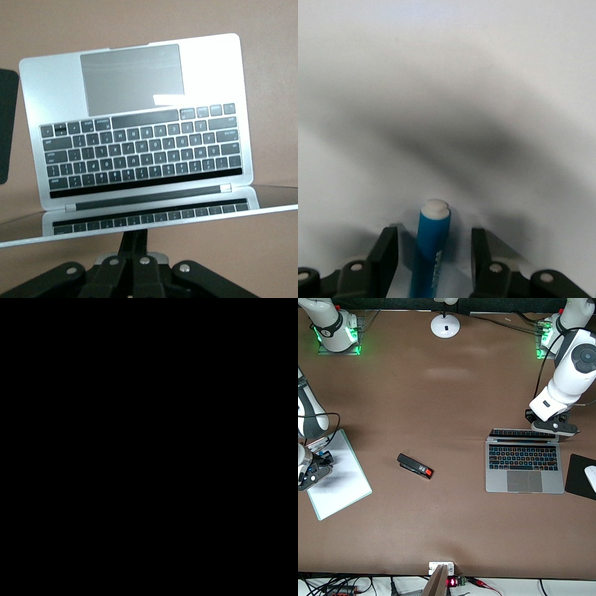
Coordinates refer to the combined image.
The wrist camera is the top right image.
So how far is the spot at pixel (504,178) from the blue marker seen at (429,259)? No need to be exact.
Answer:
Measured point to point, the spot at pixel (504,178) and the blue marker seen at (429,259) are 6 centimeters apart.
Could you estimate how far the blue marker seen at (429,259) is from the camera? No need to be exact.
Answer:
The blue marker seen at (429,259) appears at a camera distance of 15 centimeters.
Estimate, in the real 3D scene, the distance from the spot at pixel (421,249) to the spot at pixel (371,166). No need to be exact.
Answer:
The estimated distance from the spot at pixel (371,166) to the spot at pixel (421,249) is 5 centimeters.
For this image, determine the depth of the spot at pixel (504,178). No need to be exact.
Answer:
Relative to the camera, the spot at pixel (504,178) sits at a depth of 16 centimeters.
Please compute the straight-line distance between the spot at pixel (362,57) and the spot at pixel (316,255). No need to be exact.
Answer:
The distance from the spot at pixel (362,57) to the spot at pixel (316,255) is 12 centimeters.
